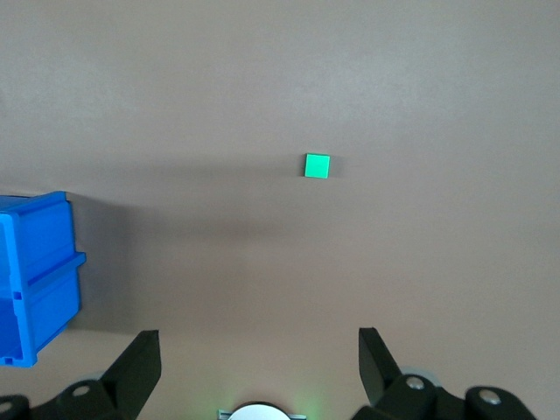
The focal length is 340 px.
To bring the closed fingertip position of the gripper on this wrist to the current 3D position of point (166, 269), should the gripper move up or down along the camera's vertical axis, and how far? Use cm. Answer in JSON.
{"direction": "down", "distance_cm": 4.8}

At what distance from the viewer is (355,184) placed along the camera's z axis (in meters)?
0.566

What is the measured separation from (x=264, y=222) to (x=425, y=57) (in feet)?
1.194

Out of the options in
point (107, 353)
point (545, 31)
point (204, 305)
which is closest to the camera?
point (545, 31)

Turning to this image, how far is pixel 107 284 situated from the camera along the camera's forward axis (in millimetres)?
650

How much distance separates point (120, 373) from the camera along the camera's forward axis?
0.114 meters

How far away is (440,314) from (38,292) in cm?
68.5

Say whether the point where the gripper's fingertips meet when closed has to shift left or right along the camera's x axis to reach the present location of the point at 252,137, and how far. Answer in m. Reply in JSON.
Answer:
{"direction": "left", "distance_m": 0.038}

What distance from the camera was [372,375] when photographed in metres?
0.126

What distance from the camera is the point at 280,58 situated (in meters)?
0.521

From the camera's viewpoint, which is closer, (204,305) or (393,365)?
(393,365)

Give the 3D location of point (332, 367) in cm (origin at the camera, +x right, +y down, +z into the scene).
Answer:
(9.8, 30.9, 66.5)

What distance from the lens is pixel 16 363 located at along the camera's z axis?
0.526 metres

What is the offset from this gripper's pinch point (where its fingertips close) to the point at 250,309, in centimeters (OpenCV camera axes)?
(-4.9, 12.6, 47.9)

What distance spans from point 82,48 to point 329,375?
73.1 centimetres

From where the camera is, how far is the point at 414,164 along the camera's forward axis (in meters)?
0.551

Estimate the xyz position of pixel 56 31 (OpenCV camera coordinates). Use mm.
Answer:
(-358, -285, 532)

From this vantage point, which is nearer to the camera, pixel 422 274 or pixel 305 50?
pixel 305 50

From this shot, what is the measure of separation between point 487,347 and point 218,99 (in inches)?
26.04

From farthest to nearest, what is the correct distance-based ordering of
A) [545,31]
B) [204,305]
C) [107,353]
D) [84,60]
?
[107,353] > [204,305] > [84,60] > [545,31]

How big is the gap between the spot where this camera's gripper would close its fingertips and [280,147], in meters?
0.427

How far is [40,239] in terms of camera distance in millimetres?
536

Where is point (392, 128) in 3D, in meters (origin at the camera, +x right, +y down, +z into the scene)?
(0.175, -0.132, 0.537)

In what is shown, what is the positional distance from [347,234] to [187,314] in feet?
1.127

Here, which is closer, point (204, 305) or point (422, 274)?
point (422, 274)

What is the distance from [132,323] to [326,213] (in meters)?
0.443

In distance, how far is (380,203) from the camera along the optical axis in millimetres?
571
